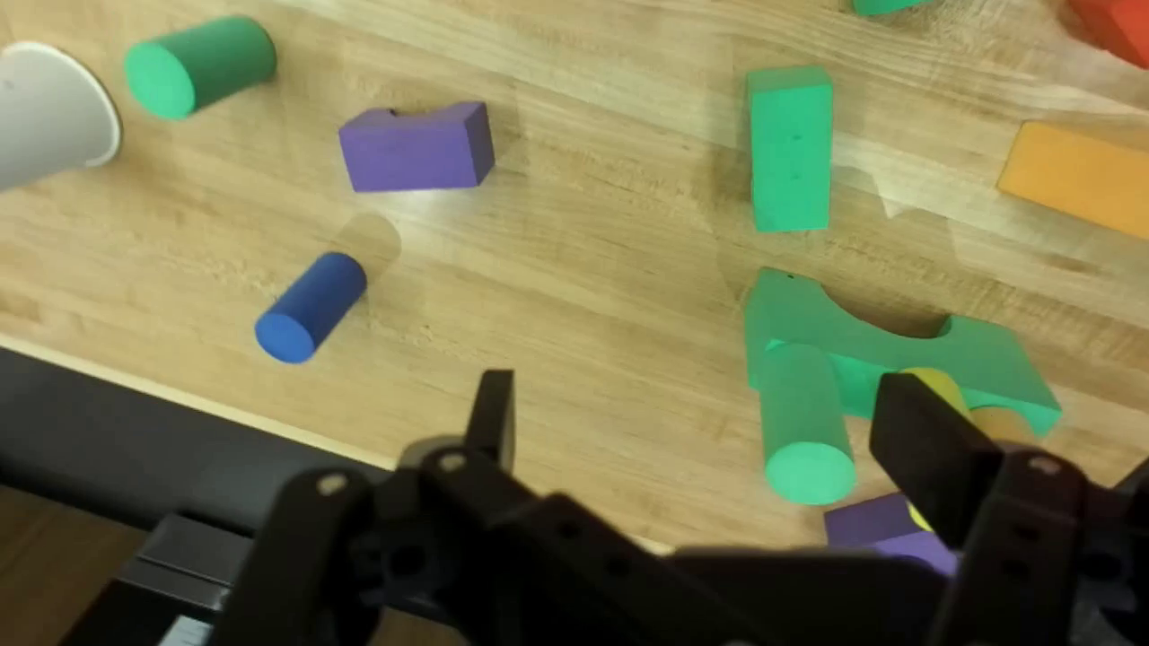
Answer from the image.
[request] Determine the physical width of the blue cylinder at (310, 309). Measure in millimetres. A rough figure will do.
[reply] 37 mm
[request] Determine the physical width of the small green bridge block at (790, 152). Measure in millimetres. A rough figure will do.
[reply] 38 mm
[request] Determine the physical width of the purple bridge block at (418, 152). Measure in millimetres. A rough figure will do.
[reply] 40 mm
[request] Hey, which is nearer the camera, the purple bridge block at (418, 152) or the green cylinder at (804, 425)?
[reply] the green cylinder
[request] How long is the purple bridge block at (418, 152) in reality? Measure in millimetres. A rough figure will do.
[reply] 82 mm
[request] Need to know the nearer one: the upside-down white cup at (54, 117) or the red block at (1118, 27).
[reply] the red block
